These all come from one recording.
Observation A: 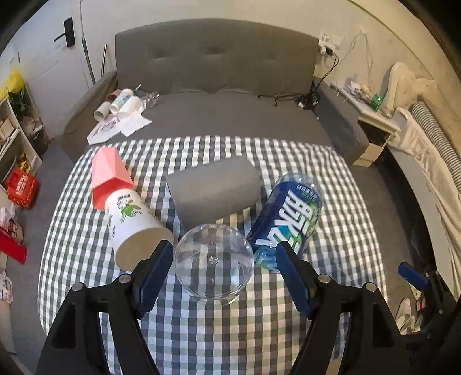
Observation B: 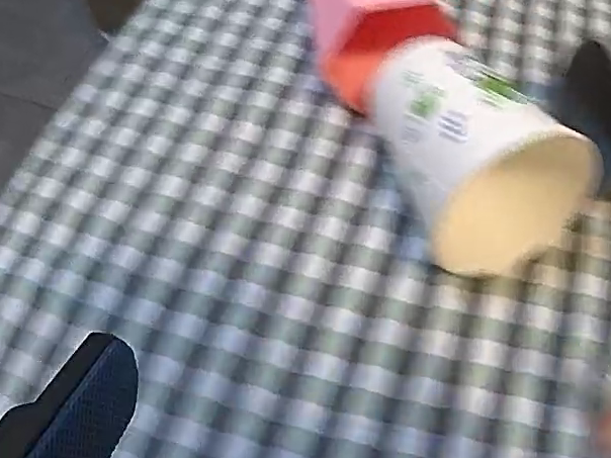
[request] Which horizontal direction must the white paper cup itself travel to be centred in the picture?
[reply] left
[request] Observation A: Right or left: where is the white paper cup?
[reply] left
